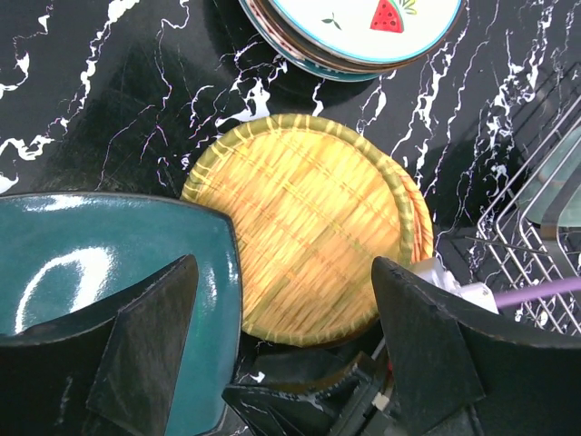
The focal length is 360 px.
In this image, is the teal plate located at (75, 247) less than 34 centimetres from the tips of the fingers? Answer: yes
